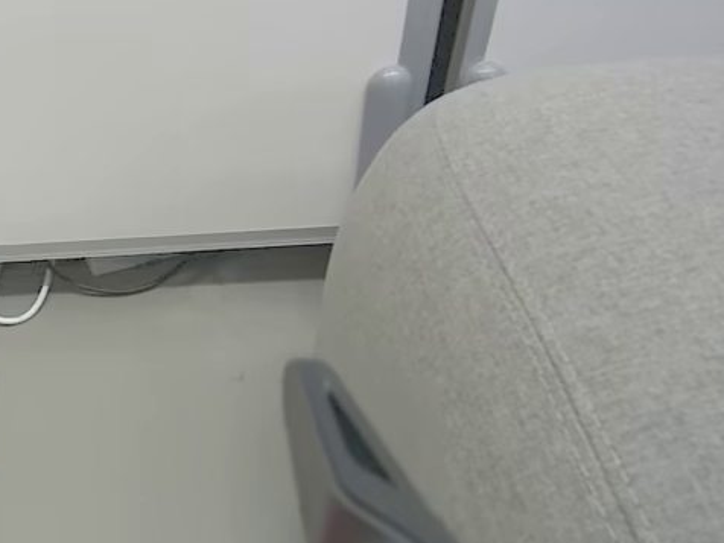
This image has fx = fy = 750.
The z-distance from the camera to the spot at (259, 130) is 0.696m.
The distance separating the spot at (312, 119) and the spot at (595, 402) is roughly 0.508m.
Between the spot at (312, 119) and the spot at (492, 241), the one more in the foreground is the spot at (492, 241).
